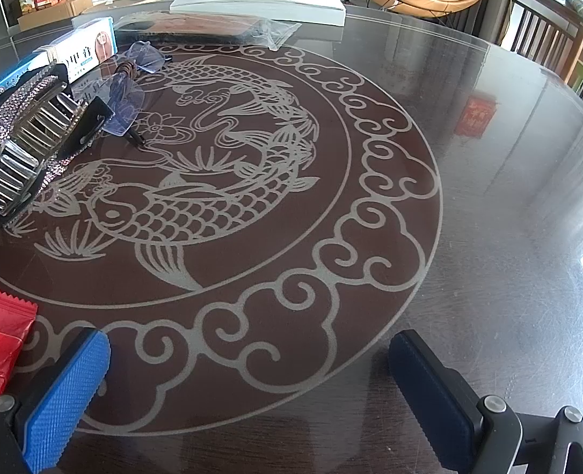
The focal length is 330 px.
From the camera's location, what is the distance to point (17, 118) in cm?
13.7

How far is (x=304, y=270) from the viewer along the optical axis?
0.503ft

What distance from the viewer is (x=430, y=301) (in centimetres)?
15.1

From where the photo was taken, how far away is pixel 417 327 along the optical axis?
5.60 inches

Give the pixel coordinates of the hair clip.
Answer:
(38, 148)

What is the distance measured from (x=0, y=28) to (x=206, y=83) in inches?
150.44

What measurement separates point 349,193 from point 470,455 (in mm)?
149

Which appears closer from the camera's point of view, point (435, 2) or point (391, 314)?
point (391, 314)

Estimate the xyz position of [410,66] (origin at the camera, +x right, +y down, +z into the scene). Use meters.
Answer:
(0.138, -0.186, 0.315)

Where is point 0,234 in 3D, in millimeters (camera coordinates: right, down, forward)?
(-173, -1, 142)

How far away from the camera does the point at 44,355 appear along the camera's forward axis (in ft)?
0.36

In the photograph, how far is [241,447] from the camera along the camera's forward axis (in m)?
0.10

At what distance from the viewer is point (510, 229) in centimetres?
18.7

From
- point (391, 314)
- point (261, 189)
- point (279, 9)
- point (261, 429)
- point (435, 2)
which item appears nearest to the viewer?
point (261, 429)

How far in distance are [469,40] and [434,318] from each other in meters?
0.56

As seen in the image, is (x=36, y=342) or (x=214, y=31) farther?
(x=214, y=31)

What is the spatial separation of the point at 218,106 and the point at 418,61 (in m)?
0.26

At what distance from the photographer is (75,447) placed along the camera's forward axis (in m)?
0.09
